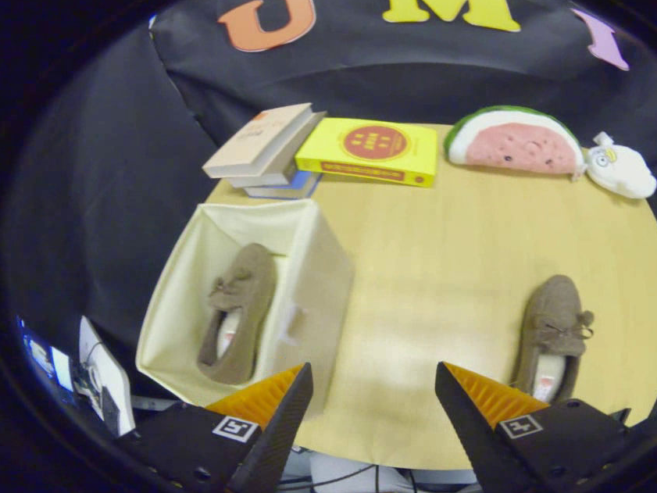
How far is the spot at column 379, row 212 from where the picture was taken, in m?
0.434 meters.

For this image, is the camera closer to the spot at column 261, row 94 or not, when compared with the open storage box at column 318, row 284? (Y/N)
N.

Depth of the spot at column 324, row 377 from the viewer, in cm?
27.4 centimeters.

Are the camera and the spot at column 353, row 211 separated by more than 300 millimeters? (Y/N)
Y.

